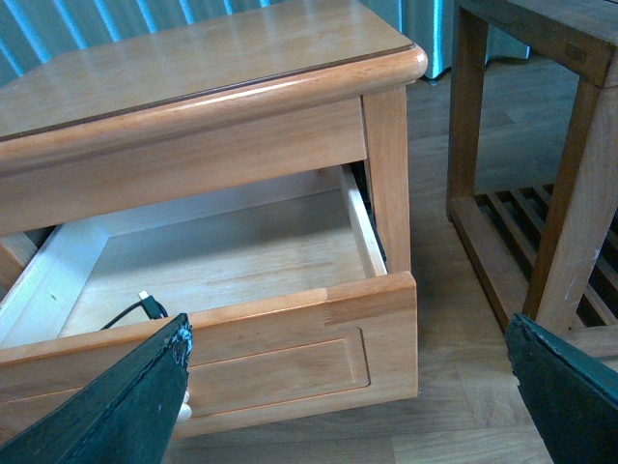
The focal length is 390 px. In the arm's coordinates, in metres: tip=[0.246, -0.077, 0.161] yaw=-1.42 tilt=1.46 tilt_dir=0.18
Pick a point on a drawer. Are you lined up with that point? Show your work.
Drawer: pixel (303, 323)
Spot straight below the gripper: below the picture
Error right in the picture: about -0.036 m
Error up in the picture: about 0.103 m
Picture right, in the arm's axes = (cos(yaw), sin(yaw)) = (cos(-1.42), sin(-1.42)) = (0.150, -0.989)
Picture up, in the arm's axes = (-sin(yaw), cos(yaw)) = (0.989, 0.150)
Move = error right * picture right + error up * picture up = -0.036 * (0.150, -0.989) + 0.103 * (0.989, 0.150) = (0.096, 0.051) m
Target = tip + move = (0.246, -0.077) + (0.096, 0.051) = (0.342, -0.026) m
Length of the move = sqrt(0.096^2 + 0.051^2) = 0.109 m
Lined up (within 0.02 m)? 0.109 >= 0.02, so no
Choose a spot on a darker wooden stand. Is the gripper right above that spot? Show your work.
Darker wooden stand: pixel (574, 33)
Spot straight below the gripper: below the picture
Error right in the picture: about 0.226 m
Error up in the picture: about 0.319 m
Picture right, in the arm's axes = (cos(yaw), sin(yaw)) = (cos(-1.42), sin(-1.42)) = (0.150, -0.989)
Picture up, in the arm's axes = (-sin(yaw), cos(yaw)) = (0.989, 0.150)
Move = error right * picture right + error up * picture up = 0.226 * (0.150, -0.989) + 0.319 * (0.989, 0.150) = (0.349, -0.176) m
Target = tip + move = (0.246, -0.077) + (0.349, -0.176) = (0.595, -0.253) m
Length of the move = sqrt(0.349^2 + (-0.176)^2) = 0.391 m
Lined up (within 0.02 m)? 0.391 >= 0.02, so no
